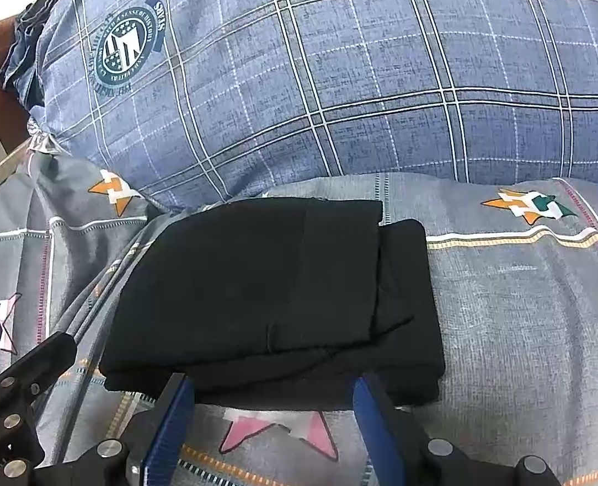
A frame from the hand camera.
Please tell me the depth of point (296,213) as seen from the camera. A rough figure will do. Approx. 239 mm
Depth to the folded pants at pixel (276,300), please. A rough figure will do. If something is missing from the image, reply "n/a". Approx. 194 mm
